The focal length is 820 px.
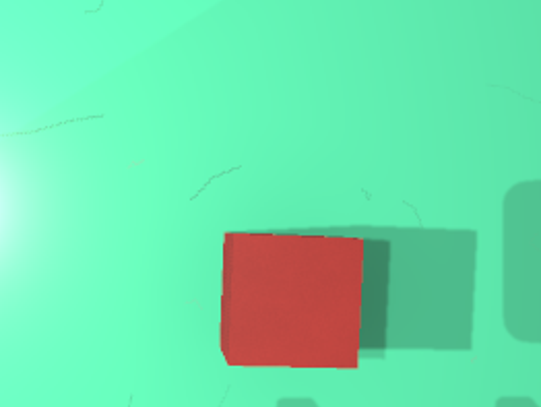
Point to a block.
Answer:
(292, 300)

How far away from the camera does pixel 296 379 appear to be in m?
0.280

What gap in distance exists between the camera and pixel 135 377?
0.897 ft

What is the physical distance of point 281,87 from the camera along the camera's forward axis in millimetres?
282

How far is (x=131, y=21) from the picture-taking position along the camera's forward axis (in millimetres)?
276

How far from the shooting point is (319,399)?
281 millimetres

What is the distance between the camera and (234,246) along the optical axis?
0.240m

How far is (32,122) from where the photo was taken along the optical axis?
0.271m
